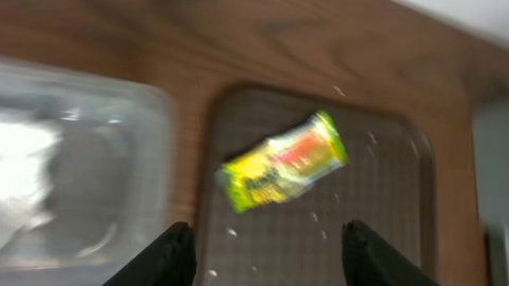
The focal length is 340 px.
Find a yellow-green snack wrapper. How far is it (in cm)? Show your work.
Pixel: (273, 174)
Edges: (269, 138), (299, 194)
Apparent span = √((299 - 269)² + (194 - 138)²) = 64 px
Real span ≈ 6.9 cm
Distance = focal length × real span / apparent span = 340 × 6.9 / 64 = 36.7 cm
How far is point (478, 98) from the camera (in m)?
0.531
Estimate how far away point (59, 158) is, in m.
0.266
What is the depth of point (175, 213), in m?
0.299
